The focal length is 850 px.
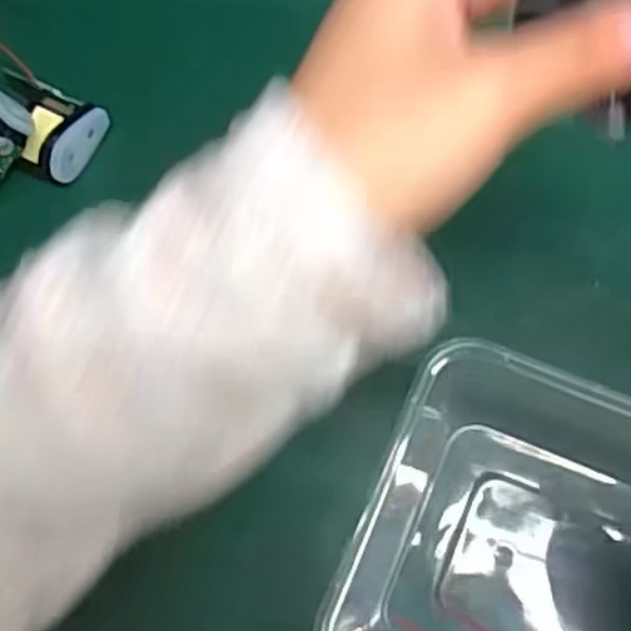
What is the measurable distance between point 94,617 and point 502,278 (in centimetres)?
19.3

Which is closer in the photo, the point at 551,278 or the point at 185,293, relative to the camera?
the point at 185,293

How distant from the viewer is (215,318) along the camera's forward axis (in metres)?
0.183

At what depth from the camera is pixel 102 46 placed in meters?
0.423

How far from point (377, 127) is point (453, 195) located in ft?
0.074

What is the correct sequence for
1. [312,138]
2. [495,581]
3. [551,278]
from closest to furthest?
[312,138]
[495,581]
[551,278]

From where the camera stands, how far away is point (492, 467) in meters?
0.310

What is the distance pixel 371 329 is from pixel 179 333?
0.209 feet

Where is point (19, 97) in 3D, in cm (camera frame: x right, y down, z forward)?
(-13.0, -9.6, 37.6)

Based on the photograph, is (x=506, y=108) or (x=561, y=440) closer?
(x=506, y=108)

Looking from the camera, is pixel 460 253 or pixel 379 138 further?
pixel 460 253

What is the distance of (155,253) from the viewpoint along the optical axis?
0.182 meters

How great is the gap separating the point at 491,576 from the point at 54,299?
187 millimetres

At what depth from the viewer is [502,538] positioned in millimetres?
304

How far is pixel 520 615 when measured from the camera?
296mm

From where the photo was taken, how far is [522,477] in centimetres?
30.9

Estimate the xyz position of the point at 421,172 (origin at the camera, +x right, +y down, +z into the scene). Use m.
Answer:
(0.023, -0.031, 0.179)

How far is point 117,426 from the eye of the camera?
194 millimetres

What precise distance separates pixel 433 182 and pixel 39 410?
0.099 m

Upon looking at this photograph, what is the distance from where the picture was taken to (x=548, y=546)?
0.303m

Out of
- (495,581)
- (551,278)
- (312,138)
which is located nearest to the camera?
(312,138)

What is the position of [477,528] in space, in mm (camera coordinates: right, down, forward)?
(58, 77, 305)

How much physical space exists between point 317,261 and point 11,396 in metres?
0.073
